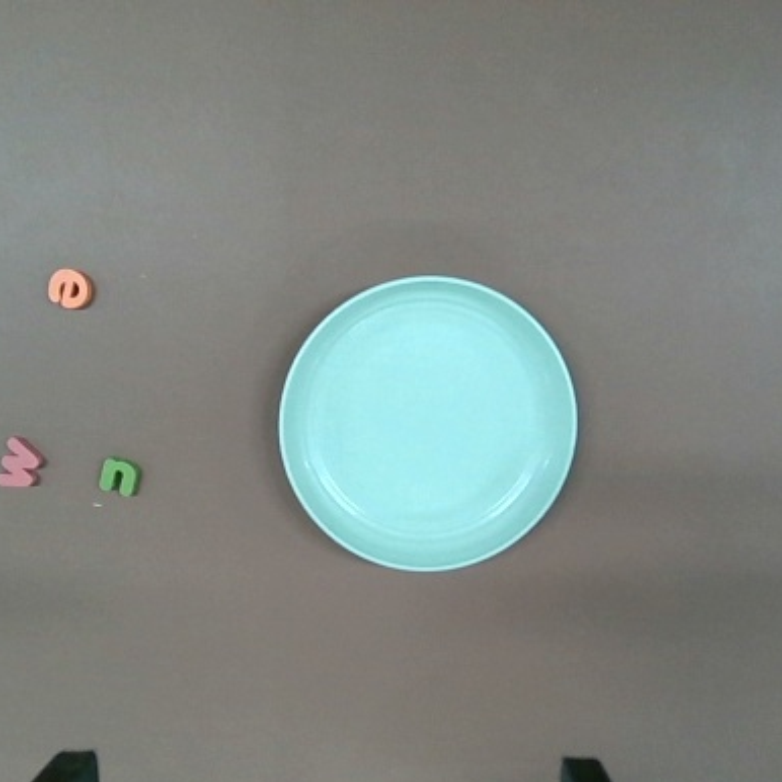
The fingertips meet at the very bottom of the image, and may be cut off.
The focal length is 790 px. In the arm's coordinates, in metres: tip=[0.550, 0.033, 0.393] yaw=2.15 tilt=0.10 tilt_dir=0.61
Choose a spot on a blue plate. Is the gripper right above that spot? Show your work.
Blue plate: at (430, 400)
Going straight down, the gripper lands at: (364, 455)
Gap right in the image ≈ 0.045 m
Gap up in the image ≈ 0.038 m
Image right, in the arm's axes = (cos(yaw), sin(yaw)) = (cos(2.15), sin(2.15)) = (-0.547, 0.837)
Image up, in the arm's axes = (-sin(yaw), cos(yaw)) = (-0.837, -0.547)
Move = gap right × image right + gap up × image up = 0.045 × (-0.547, 0.837) + 0.038 × (-0.837, -0.547) = (-0.056, 0.017) m
Goal = tip + move = (0.550, 0.033) + (-0.056, 0.017) = (0.494, 0.050) m
Distance to move = √((-0.056)² + 0.017²) = 0.059 m
Lined up (within 0.02 m)? 0.059 ≥ 0.02, so no
